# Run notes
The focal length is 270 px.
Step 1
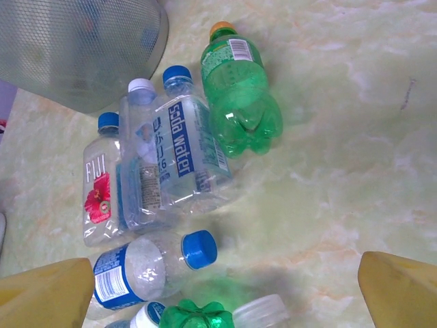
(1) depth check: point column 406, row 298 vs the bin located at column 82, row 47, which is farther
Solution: the bin located at column 82, row 47
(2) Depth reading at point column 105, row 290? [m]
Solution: about 0.232 metres
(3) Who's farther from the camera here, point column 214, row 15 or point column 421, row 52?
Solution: point column 214, row 15
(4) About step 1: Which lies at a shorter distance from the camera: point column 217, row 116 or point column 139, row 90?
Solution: point column 217, row 116
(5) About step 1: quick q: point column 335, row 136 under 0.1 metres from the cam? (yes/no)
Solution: no
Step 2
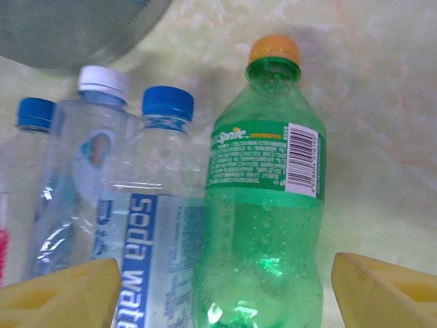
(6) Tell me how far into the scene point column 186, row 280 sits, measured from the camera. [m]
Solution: about 0.144 metres
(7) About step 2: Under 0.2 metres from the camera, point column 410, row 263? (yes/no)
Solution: yes
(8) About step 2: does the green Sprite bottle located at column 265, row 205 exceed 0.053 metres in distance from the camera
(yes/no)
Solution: yes
